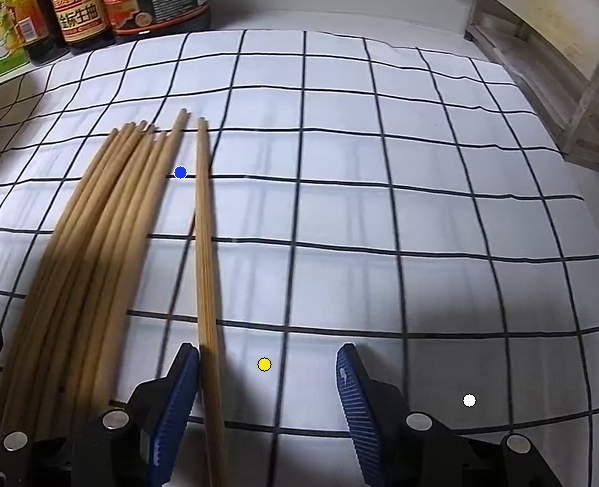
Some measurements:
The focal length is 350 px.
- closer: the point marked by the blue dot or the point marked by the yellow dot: point marked by the yellow dot
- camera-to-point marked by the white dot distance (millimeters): 114
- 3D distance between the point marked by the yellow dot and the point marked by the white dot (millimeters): 82
